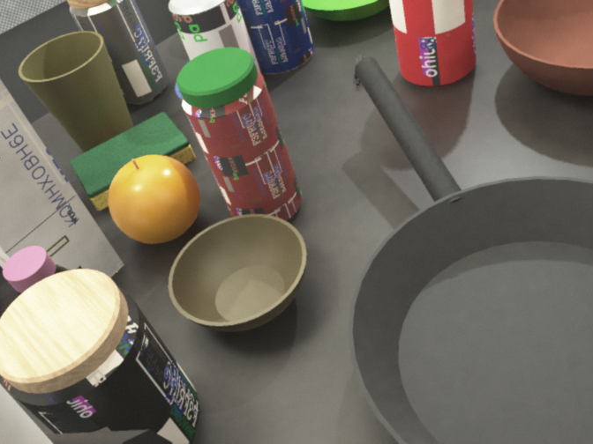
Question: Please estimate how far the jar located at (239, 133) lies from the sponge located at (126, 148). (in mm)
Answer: Approximately 217 millimeters.

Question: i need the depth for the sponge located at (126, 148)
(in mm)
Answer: Approximately 662 millimeters.

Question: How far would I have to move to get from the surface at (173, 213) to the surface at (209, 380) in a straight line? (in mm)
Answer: Approximately 146 millimeters.

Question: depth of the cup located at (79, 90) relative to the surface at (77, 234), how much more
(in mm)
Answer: Approximately 114 millimeters.

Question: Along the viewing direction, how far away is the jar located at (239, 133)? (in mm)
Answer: Approximately 488 millimeters.

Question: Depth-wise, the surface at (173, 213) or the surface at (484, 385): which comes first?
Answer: The surface at (484, 385).

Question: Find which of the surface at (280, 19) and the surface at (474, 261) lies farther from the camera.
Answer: The surface at (280, 19).

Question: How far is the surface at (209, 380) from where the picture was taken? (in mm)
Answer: Approximately 474 millimeters.

